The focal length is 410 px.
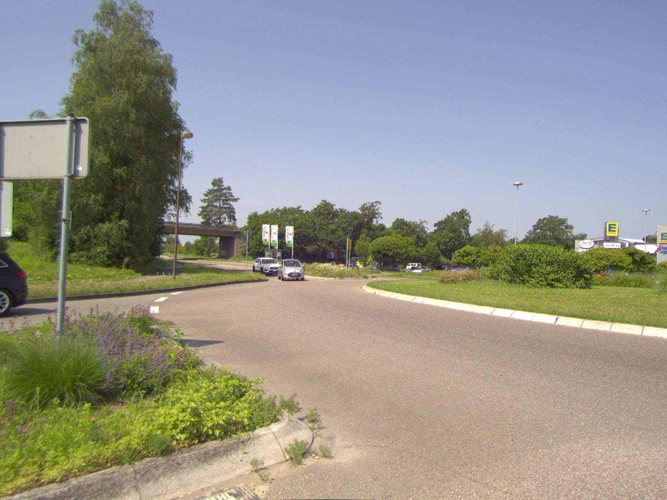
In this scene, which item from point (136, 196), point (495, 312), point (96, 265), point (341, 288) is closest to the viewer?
point (495, 312)

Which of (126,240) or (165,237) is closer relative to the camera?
(126,240)

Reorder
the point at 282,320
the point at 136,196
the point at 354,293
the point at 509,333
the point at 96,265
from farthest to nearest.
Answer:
the point at 136,196 > the point at 96,265 > the point at 354,293 > the point at 282,320 > the point at 509,333

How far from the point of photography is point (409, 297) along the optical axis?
12.9 metres

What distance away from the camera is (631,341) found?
696cm

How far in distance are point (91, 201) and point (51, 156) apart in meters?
25.8

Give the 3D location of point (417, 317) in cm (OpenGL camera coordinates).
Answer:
(183, -142, -899)

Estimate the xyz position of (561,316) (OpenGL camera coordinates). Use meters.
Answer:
(4.97, -1.39, -9.03)

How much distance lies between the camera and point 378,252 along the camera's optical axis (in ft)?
184

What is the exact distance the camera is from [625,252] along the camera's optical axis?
5672 cm

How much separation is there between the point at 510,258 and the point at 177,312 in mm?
13699

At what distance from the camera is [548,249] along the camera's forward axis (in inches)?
666

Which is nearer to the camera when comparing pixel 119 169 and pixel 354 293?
pixel 354 293

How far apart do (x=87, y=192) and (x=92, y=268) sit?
1242cm

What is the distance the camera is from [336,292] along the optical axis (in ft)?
47.9

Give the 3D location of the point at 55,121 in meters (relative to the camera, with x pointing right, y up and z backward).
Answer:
(-3.68, 1.64, -5.39)

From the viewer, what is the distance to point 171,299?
39.5 feet

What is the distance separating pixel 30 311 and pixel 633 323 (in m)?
12.8

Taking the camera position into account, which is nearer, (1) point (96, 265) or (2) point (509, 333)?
(2) point (509, 333)

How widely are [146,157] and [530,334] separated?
28522 millimetres

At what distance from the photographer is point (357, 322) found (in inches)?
336

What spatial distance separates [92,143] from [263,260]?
16.5 meters

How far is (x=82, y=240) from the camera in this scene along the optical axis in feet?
90.6
